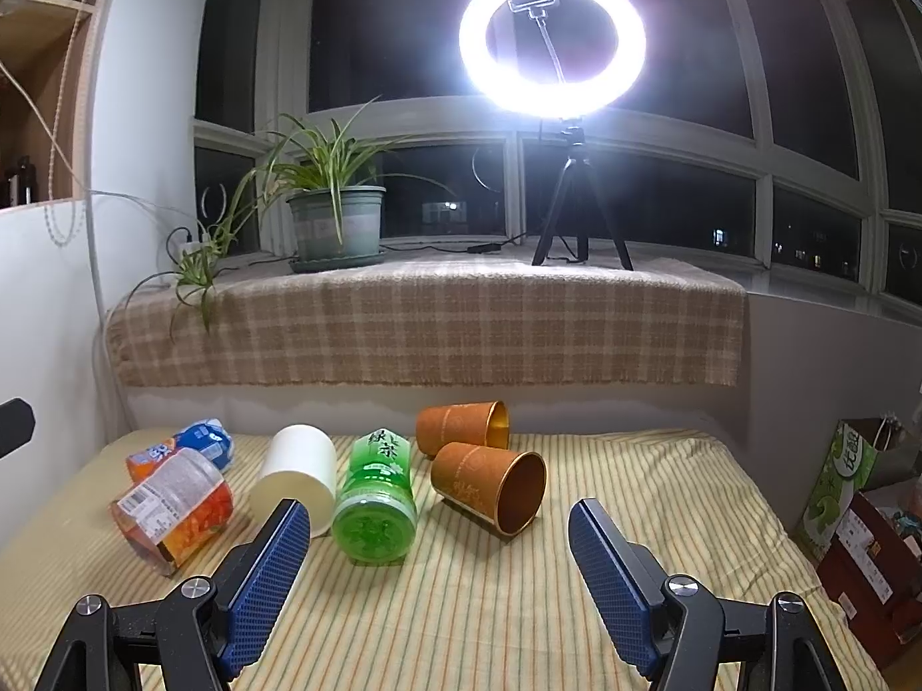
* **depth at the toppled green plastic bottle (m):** 0.29
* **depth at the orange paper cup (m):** 0.31
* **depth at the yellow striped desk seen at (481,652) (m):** 0.22
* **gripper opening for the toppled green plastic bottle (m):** 0.06
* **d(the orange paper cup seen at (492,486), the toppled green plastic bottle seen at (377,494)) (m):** 0.09
